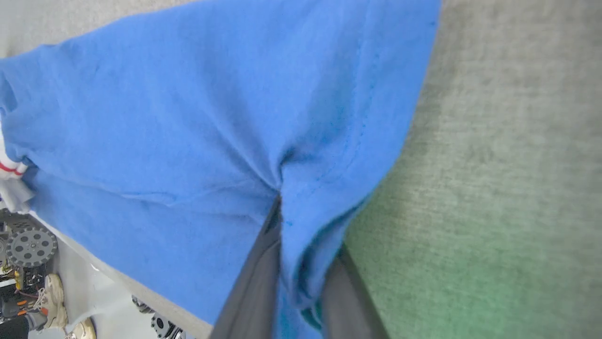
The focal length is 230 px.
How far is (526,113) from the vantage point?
0.197 feet

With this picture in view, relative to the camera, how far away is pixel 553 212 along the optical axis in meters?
0.060

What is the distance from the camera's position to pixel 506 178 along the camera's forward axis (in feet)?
0.210

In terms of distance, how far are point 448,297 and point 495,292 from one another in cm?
1.4

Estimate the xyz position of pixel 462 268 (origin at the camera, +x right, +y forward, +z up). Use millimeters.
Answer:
(52, 73, -32)

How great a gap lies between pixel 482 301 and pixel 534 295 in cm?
1.4

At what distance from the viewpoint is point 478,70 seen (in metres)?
0.064

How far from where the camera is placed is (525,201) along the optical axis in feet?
0.206

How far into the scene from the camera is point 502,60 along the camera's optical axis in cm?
6.1

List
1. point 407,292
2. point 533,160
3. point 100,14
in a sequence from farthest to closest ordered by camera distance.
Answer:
point 100,14 > point 407,292 > point 533,160

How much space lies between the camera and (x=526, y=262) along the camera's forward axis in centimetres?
6.5

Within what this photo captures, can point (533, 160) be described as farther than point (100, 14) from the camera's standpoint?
No

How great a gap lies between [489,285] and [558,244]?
22 mm

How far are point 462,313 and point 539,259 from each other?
1.13 inches

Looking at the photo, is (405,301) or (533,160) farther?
(405,301)

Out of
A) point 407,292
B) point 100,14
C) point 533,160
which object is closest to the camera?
point 533,160

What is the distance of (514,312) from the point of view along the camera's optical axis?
67 mm

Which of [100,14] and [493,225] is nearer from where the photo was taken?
[493,225]

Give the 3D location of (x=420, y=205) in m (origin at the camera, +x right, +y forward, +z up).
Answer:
(0.039, 0.074, -0.012)

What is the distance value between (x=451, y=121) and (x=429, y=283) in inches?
2.12

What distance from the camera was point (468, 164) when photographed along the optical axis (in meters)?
0.068

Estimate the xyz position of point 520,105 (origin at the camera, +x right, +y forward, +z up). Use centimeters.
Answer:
(5.9, 6.0, 1.7)
